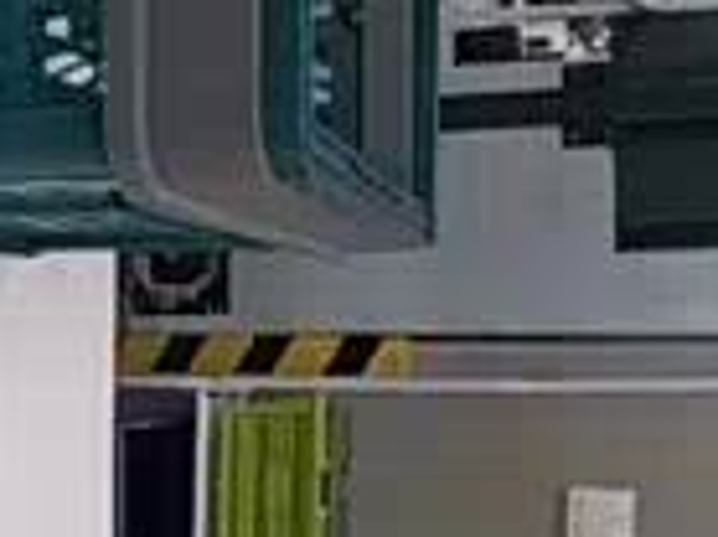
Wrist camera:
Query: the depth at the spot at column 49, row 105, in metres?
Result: 0.33 meters
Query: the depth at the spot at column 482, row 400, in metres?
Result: 2.26 meters
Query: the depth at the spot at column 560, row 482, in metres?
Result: 2.20 meters
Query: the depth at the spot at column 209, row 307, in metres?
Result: 2.39 meters
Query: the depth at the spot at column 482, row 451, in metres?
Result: 2.24 meters
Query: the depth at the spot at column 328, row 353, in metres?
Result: 2.32 meters
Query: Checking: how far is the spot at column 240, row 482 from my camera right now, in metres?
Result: 2.00 meters
